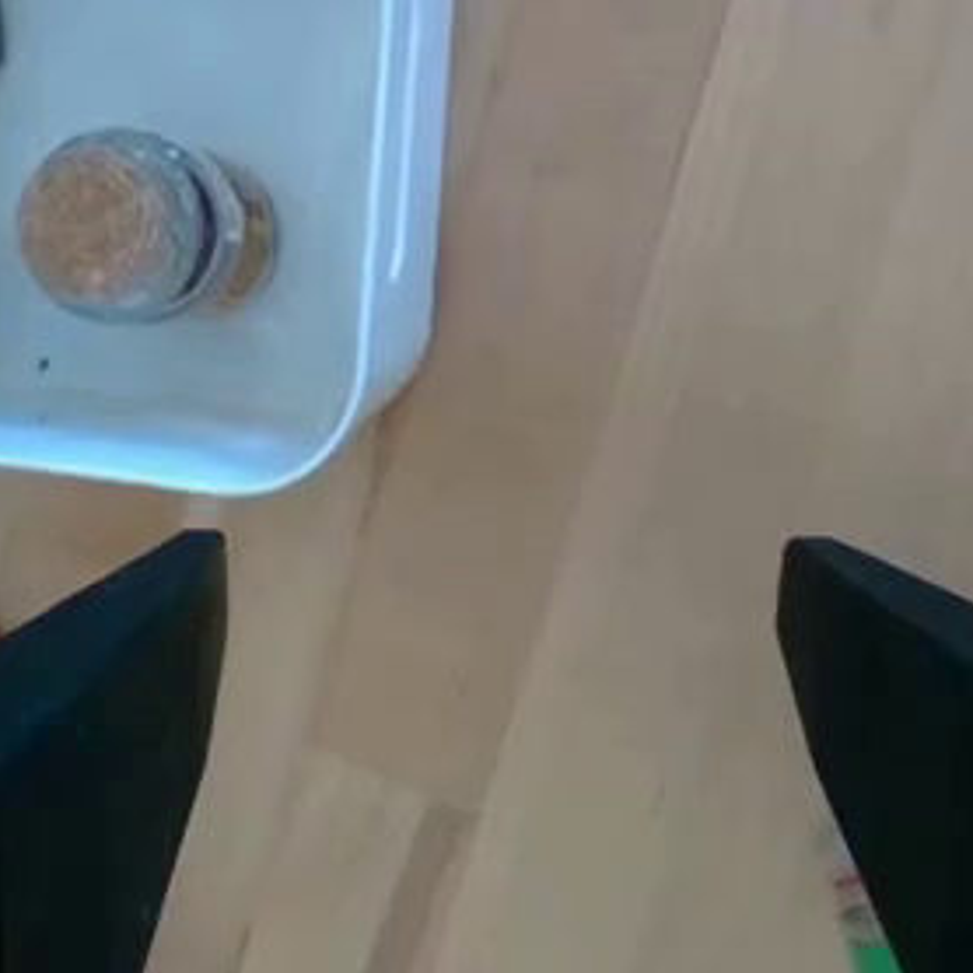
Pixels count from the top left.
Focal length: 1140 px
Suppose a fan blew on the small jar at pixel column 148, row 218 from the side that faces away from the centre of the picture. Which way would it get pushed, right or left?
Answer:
right
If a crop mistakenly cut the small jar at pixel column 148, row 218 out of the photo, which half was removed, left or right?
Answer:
left
